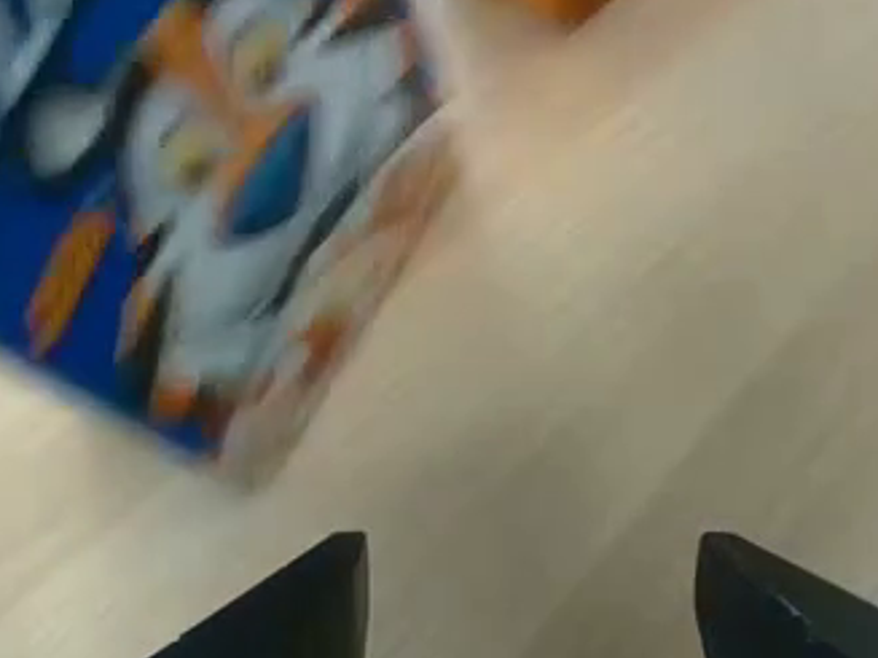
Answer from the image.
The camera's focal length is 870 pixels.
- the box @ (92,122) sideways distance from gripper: Left 4.7 centimeters
